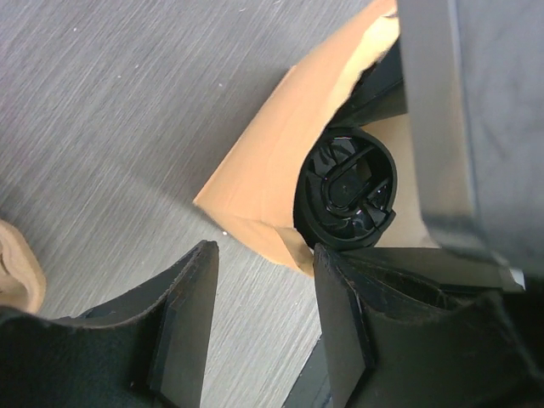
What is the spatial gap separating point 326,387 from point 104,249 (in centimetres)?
34.4

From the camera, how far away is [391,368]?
6.0 cm

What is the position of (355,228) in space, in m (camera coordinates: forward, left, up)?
(0.182, -0.045, -0.012)

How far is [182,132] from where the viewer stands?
375 millimetres

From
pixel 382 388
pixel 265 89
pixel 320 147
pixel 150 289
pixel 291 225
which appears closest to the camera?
pixel 382 388

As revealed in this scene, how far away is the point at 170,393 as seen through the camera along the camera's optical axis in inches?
3.07

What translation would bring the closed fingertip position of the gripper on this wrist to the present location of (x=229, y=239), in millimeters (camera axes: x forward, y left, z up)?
(252, 48, -22)

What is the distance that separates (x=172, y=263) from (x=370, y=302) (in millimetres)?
331

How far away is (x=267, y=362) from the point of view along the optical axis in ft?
1.398

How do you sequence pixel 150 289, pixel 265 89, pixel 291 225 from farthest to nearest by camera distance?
pixel 265 89
pixel 291 225
pixel 150 289

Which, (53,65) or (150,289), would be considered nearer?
(150,289)

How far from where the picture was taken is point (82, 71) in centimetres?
33.6

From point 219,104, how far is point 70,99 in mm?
153

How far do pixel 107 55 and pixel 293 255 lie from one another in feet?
1.055

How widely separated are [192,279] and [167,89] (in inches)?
12.68

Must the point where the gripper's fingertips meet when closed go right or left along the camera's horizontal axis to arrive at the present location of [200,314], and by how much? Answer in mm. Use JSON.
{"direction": "left", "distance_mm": 21}

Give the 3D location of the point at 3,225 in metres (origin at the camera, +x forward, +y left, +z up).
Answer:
(0.271, 0.221, -0.016)

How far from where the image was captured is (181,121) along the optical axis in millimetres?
375

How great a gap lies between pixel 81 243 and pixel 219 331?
18.4 cm

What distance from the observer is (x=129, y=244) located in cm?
35.9

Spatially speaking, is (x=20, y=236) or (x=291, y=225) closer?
(x=291, y=225)

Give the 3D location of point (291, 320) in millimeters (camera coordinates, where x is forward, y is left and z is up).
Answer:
(437, -24, -151)

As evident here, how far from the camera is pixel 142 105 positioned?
35.8 cm

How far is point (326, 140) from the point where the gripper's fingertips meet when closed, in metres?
0.065

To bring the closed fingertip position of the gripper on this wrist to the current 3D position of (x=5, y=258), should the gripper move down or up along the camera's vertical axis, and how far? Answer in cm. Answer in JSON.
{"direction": "down", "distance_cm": 2.5}

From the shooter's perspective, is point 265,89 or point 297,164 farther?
point 265,89

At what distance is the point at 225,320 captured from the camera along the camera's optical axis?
1.323ft
